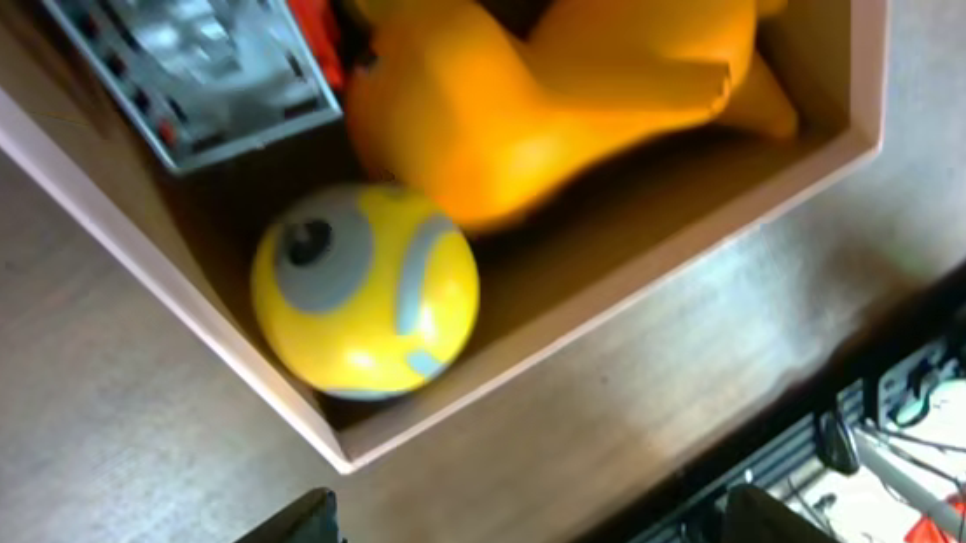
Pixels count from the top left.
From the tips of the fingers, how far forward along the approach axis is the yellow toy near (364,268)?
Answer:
5.0 cm
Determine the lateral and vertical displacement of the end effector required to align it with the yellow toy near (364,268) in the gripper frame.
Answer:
3.9 cm to the left, 2.5 cm up
